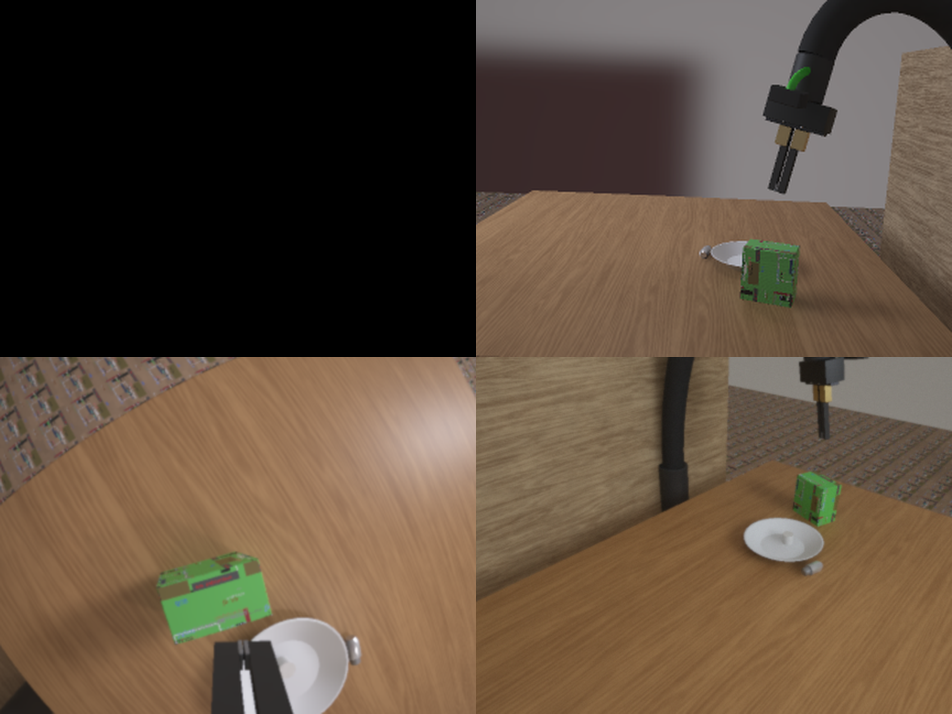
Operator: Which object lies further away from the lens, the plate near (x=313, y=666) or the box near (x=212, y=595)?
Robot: plate
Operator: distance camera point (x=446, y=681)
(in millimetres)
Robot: 458
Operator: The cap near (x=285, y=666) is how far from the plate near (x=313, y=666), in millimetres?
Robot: 57
